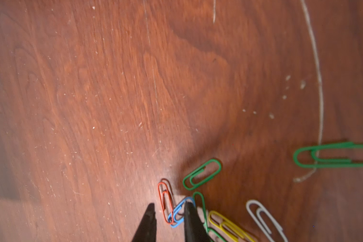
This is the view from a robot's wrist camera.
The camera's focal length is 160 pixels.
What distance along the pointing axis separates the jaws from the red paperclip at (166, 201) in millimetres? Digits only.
13
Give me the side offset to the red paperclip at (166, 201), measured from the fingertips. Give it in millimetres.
5 left
